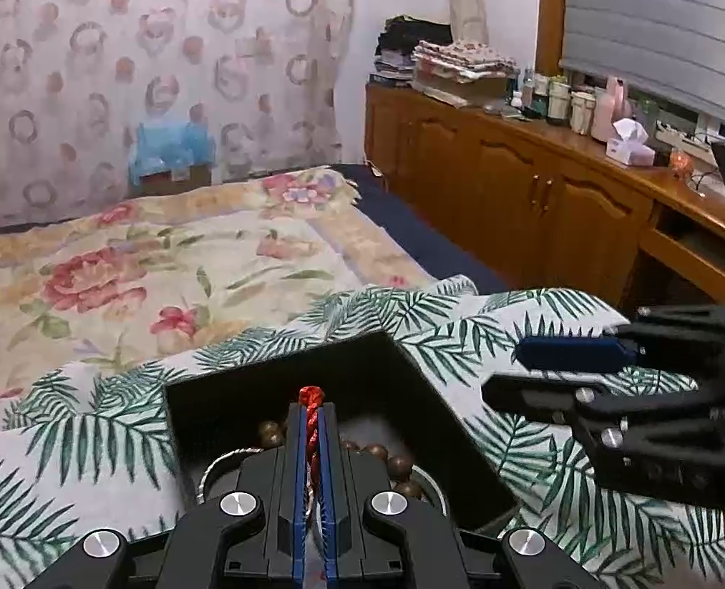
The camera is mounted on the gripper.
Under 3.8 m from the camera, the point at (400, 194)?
Yes.

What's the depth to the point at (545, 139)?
About 1.28 m.

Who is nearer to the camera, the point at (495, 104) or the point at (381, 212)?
The point at (381, 212).

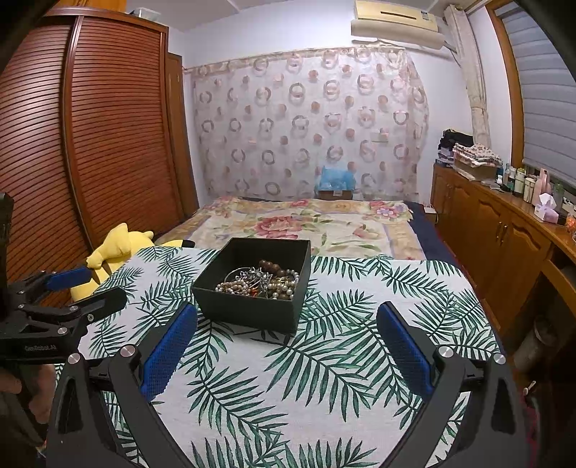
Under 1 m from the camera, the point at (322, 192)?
No.

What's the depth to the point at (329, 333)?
About 0.24 m.

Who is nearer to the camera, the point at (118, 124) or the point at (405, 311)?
The point at (405, 311).

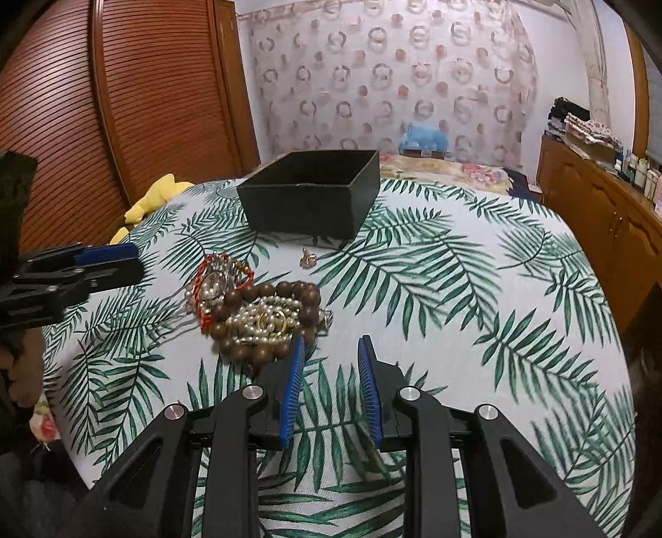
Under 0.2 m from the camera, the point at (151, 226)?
No.

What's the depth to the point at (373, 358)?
About 0.10 m.

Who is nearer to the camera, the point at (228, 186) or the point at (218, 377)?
The point at (218, 377).

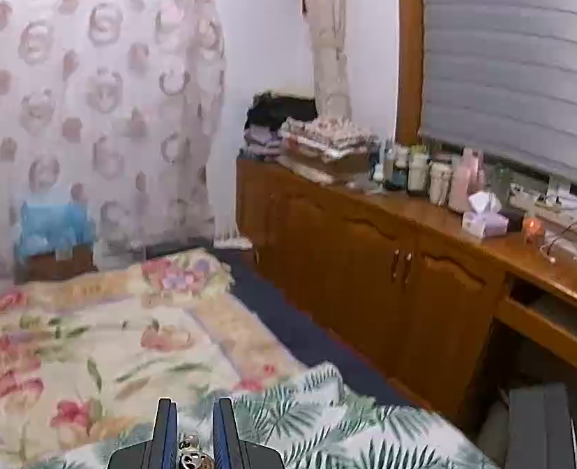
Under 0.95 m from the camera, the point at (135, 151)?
No.

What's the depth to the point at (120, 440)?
About 0.68 m.

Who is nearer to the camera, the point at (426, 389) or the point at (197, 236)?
The point at (426, 389).

